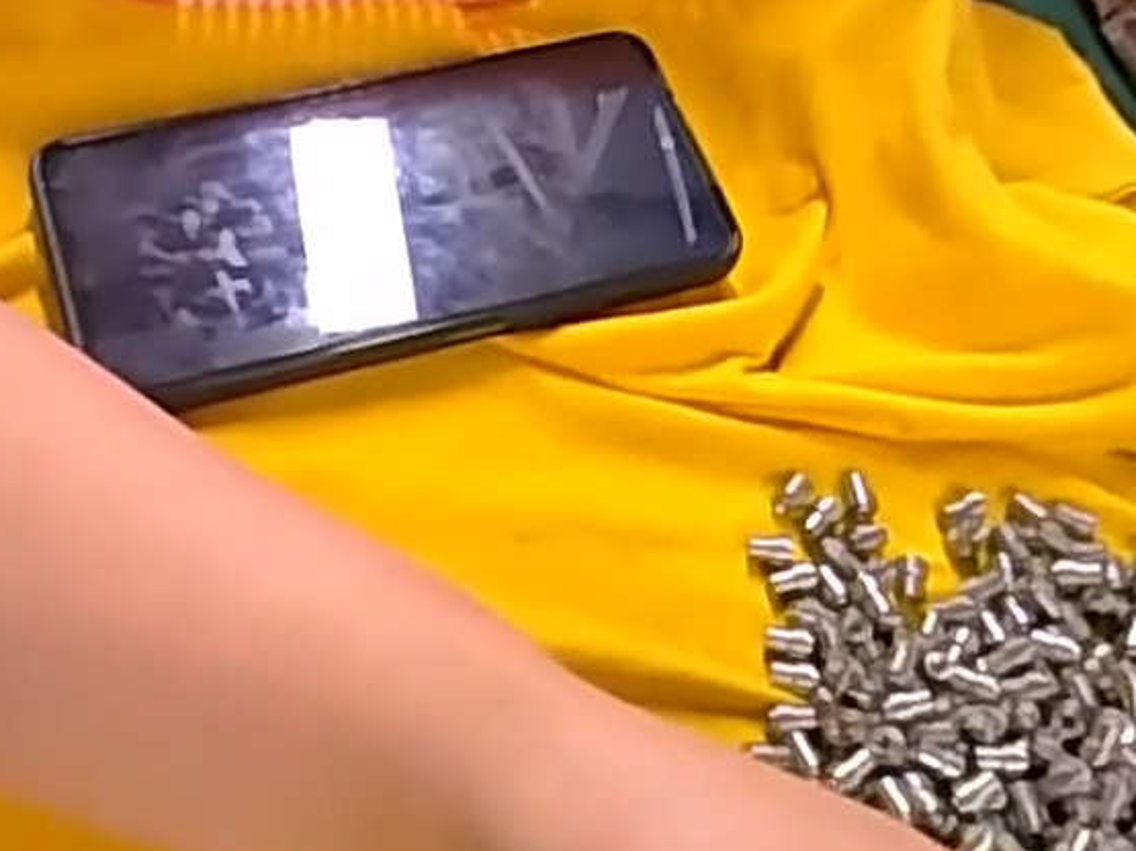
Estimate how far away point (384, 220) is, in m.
0.353
